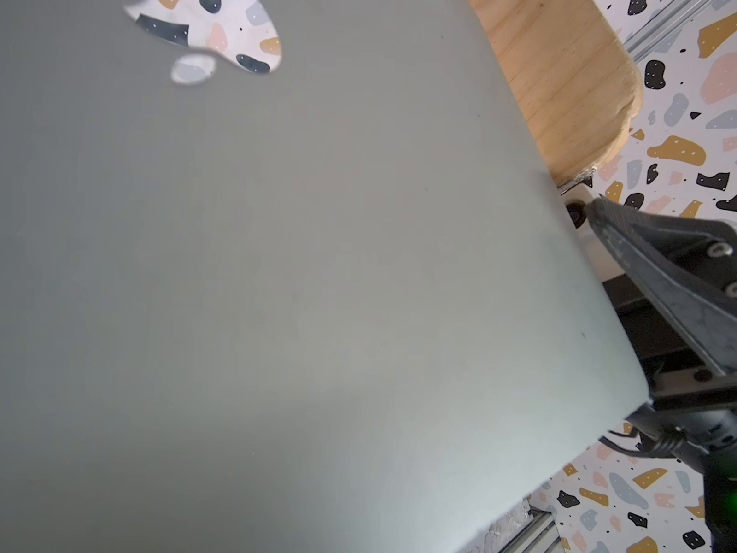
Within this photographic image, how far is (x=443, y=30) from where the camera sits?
0.479 feet

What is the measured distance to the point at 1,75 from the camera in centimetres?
5.3

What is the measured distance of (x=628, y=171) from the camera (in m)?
0.61

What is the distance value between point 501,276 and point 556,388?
30 millimetres

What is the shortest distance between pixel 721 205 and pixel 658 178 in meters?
0.10

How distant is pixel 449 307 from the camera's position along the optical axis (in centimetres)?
7.3

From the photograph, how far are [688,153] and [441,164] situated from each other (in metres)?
0.71

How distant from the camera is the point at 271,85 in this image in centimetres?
7.8

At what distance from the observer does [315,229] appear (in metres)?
0.06

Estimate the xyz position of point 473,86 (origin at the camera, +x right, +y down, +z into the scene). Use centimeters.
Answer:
(4.5, -7.6, 13.8)

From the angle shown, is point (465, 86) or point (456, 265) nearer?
point (456, 265)

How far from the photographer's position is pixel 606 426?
0.09m

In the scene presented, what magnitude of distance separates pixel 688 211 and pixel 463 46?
651 mm

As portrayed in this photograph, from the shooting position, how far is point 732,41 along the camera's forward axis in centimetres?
51.8

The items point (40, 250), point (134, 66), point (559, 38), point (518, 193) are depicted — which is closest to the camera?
point (40, 250)

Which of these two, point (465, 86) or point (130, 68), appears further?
point (465, 86)

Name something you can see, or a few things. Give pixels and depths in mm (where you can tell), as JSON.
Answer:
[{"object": "lid", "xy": [306, 287], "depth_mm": 58}, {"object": "mirror-like logo", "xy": [211, 38]}]

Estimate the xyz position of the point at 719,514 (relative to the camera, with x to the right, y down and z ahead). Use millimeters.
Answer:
(200, 127, 178)
